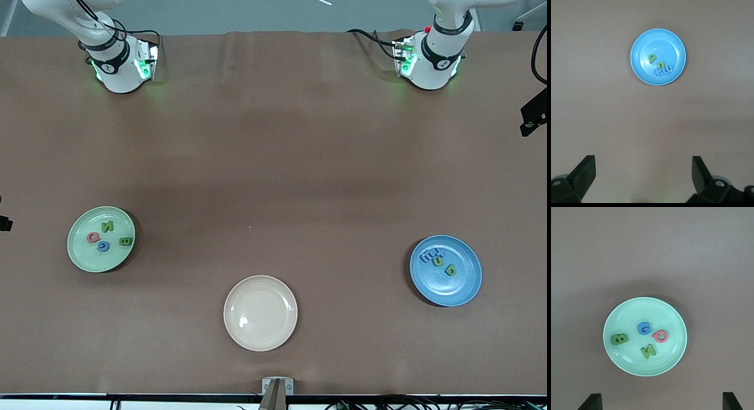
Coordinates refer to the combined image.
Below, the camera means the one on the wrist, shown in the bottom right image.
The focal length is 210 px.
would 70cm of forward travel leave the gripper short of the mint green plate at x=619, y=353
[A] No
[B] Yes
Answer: A
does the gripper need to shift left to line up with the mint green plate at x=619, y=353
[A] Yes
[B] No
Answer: A
